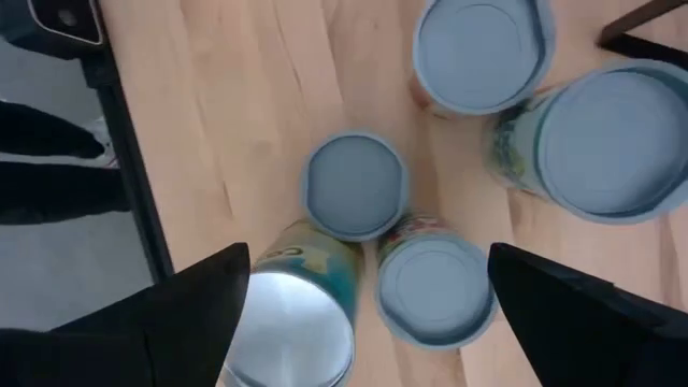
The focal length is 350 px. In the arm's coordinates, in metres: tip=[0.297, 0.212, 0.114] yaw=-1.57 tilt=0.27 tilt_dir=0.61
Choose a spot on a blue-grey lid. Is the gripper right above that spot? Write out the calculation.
Blue-grey lid: pixel (355, 187)
Going straight down, the gripper lands at: (385, 204)
Error right in the picture ≈ -0.018 m
Error up in the picture ≈ 0.009 m
Picture right, in the arm's axes = (cos(yaw), sin(yaw)) = (cos(-1.57), sin(-1.57)) = (0.001, -1.000)
Picture up, in the arm's axes = (-sin(yaw), cos(yaw)) = (1.000, 0.001)
Move = error right × picture right + error up × picture up = -0.018 × (0.001, -1.000) + 0.009 × (1.000, 0.001) = (0.009, 0.018) m
Goal = tip + move = (0.297, 0.212) + (0.009, 0.018) = (0.306, 0.230) m
Length of the move = √(0.009² + 0.018²) = 0.02012 m
Lined up (within 0.02 m)? 0.02012 ≥ 0.02, so no
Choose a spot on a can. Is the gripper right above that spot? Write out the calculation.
Can: pixel (586, 146)
Going straight down, the gripper lands at: (385, 204)
Error right in the picture ≈ 0.085 m
Error up in the picture ≈ 0.034 m
Picture right, in the arm's axes = (cos(yaw), sin(yaw)) = (cos(-1.57), sin(-1.57)) = (0.001, -1.000)
Picture up, in the arm's axes = (-sin(yaw), cos(yaw)) = (1.000, 0.001)
Move = error right × picture right + error up × picture up = 0.085 × (0.001, -1.000) + 0.034 × (1.000, 0.001) = (0.034, -0.085) m
Goal = tip + move = (0.297, 0.212) + (0.034, -0.085) = (0.331, 0.127) m
Length of the move = √(0.034² + (-0.085)²) = 0.092 m
Lined up (within 0.02 m)? 0.092 ≥ 0.02, so no
